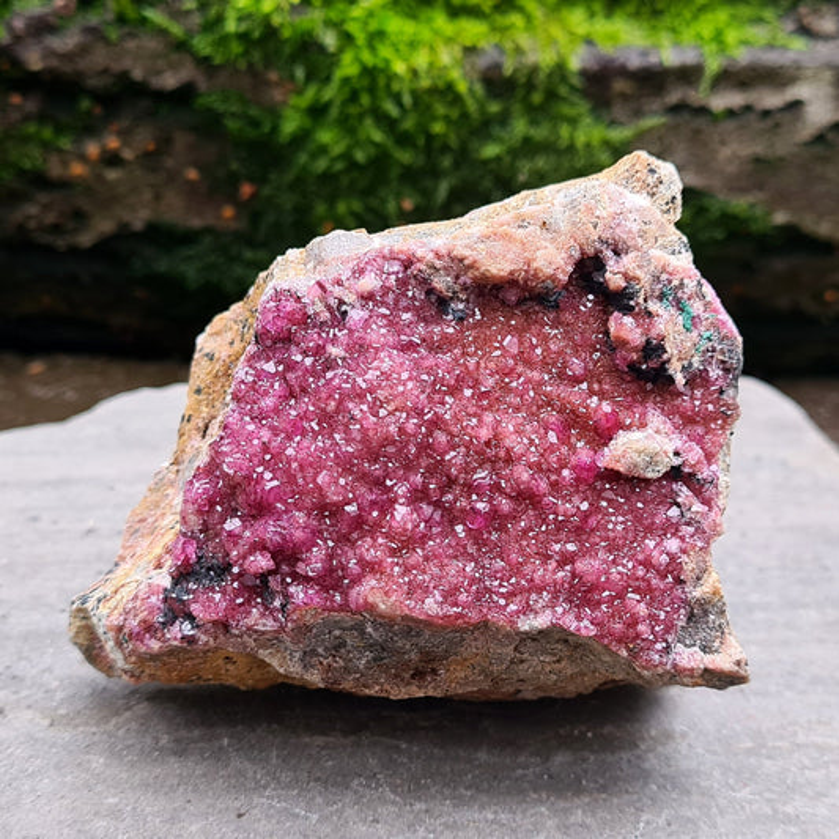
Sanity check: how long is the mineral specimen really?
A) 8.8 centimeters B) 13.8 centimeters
A) 8.8 centimeters
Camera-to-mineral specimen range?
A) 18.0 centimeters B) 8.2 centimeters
A) 18.0 centimeters
